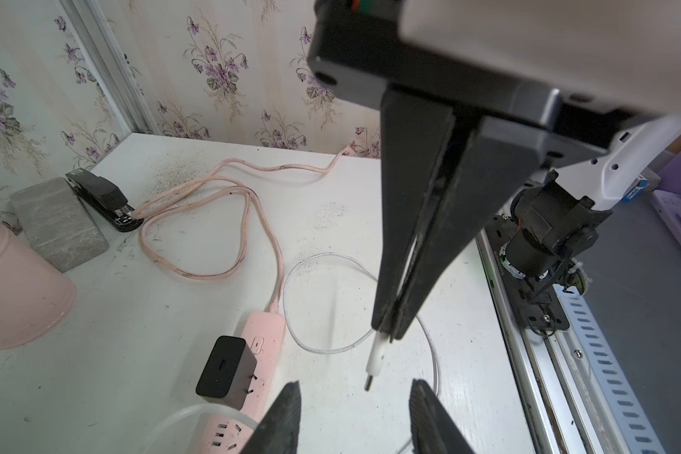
### If you push the black charger toward the centre of the photo, on which side of it are you, left or right?
Left.

### For someone looking through this camera's viewfinder, is the black charger on their right or left?
Left.

